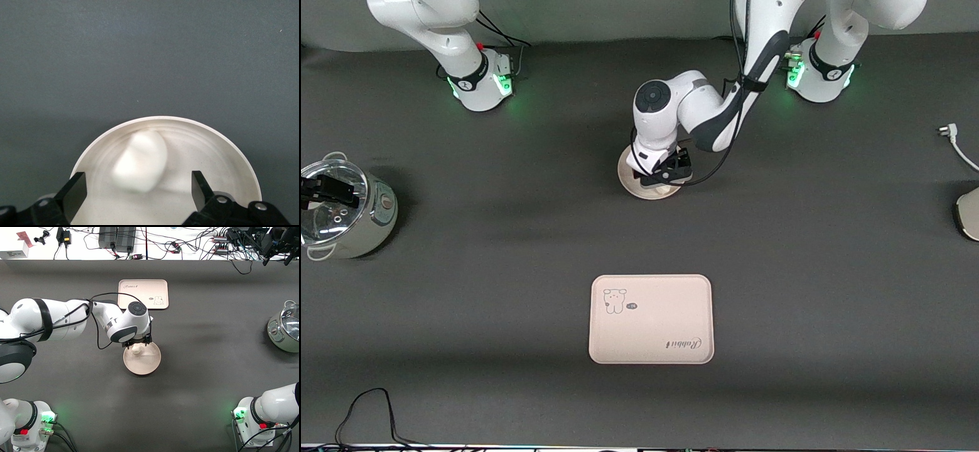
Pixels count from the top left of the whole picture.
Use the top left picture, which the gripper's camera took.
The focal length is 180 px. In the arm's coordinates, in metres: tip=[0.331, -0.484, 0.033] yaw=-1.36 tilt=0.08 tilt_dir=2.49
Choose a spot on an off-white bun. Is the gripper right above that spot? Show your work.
Off-white bun: at (140, 162)
Going straight down, the gripper lands at: (142, 169)
Error right in the image ≈ -0.002 m
Error up in the image ≈ 0.009 m
Image right, in the arm's axes = (cos(yaw), sin(yaw)) = (cos(-1.36), sin(-1.36)) = (0.209, -0.978)
Image up, in the arm's axes = (-sin(yaw), cos(yaw)) = (0.978, 0.209)
Move = error right × image right + error up × image up = -0.002 × (0.209, -0.978) + 0.009 × (0.978, 0.209) = (0.008, 0.004) m
Target = tip + move = (0.331, -0.484) + (0.008, 0.004) = (0.339, -0.480) m
Length of the move = √(0.008² + 0.004²) = 0.009 m
Lined up (within 0.02 m)? 0.009 < 0.02, so yes
